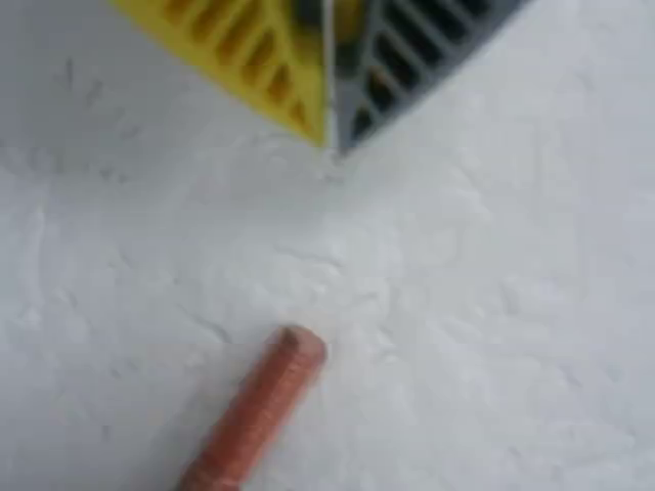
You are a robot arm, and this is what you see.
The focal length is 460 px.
the point at x=405, y=217 depth (from camera)	6.1 inches.
the point at x=365, y=445 camera range	5.6 inches.
depth at the point at x=265, y=189	6.0 inches.
depth at the point at x=286, y=308	5.8 inches.
lens-to-point at x=209, y=414 distance	5.5 inches.
